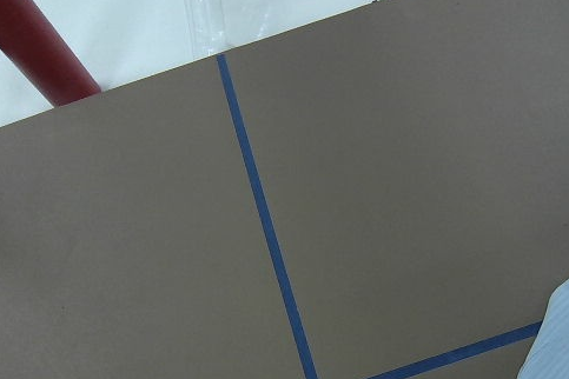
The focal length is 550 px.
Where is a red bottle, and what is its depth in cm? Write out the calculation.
Position in the image: (28, 46)
Edges: (9, 58), (47, 21)
Size in the image = sqrt((47 - 9)^2 + (58 - 21)^2) = 53 px
Real size: about 6.1 cm
Distance from the camera = focal length * real size / size in the image = 550 * 6.1 / 53 = 63.3 cm
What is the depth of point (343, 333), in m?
0.483
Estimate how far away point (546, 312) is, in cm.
47.0
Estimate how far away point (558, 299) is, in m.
0.468
